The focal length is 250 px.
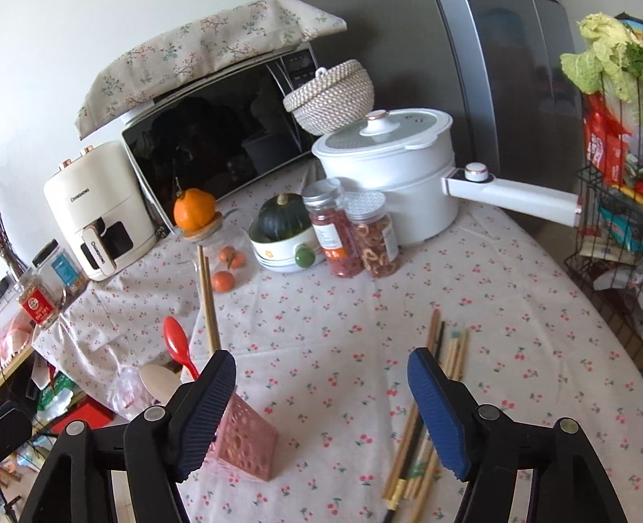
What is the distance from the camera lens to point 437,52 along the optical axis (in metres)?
0.479

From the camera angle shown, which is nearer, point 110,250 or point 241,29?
point 241,29

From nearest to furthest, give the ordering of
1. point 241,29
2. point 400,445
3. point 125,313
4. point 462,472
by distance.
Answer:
point 462,472, point 400,445, point 241,29, point 125,313

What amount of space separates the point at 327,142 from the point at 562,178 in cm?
97.9

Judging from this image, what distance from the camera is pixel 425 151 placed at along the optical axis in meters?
0.372

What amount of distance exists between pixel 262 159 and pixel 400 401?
56.4cm

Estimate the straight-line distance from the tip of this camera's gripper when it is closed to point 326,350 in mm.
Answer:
261

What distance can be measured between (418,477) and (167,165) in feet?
2.141

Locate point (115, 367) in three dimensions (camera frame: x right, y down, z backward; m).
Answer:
(-0.571, 0.266, -0.640)

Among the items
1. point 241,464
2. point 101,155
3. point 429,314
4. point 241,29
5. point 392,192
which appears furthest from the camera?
point 101,155

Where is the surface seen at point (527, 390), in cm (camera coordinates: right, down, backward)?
(21.5, 12.6, -24.0)

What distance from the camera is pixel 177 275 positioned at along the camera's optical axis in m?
0.667

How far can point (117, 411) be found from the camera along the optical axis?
1.755 ft

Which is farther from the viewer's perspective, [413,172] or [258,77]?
[258,77]

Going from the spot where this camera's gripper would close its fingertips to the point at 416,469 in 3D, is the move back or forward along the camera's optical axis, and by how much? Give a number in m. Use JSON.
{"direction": "forward", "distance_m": 0.094}

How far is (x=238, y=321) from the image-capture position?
475 millimetres

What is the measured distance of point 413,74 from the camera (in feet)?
1.881

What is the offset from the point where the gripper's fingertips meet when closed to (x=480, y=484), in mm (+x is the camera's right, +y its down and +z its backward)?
(36, 14, 80)

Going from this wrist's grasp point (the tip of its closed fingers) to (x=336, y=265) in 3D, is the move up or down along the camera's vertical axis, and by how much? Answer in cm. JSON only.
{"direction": "up", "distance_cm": 4.4}

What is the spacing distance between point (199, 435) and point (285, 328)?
1.185 ft

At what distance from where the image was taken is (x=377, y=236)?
0.408 metres

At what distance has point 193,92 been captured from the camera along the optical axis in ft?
1.577

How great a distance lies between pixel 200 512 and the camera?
23.6 centimetres

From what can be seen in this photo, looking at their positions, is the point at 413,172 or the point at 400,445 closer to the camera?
the point at 400,445

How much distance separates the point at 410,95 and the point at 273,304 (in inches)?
23.22

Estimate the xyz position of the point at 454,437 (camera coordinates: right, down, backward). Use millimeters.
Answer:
(37, 47, -69)

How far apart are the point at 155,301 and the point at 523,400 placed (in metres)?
0.746
